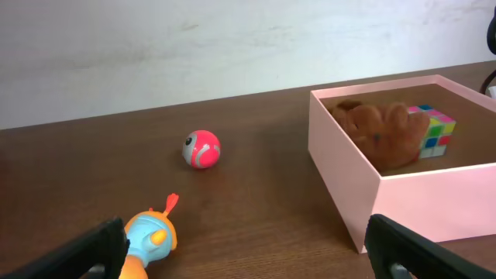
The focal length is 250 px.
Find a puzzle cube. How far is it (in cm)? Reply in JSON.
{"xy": [442, 125], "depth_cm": 33.1}
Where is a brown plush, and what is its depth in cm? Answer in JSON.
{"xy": [386, 131], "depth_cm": 32.0}
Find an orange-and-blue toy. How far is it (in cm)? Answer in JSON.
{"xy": [150, 231], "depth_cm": 24.8}
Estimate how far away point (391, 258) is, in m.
0.080
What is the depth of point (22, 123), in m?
0.599
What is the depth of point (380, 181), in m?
0.204
